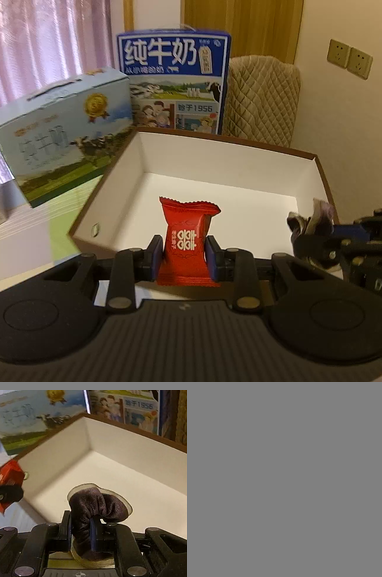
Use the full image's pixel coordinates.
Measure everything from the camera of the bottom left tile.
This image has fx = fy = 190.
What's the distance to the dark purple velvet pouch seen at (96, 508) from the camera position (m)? 0.131 m
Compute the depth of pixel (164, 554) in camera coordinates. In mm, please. 68 mm
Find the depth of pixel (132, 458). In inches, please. 16.8 in
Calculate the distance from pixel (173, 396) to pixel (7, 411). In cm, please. 47.7 cm
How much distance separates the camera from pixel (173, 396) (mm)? 492 mm
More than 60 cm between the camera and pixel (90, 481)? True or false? False
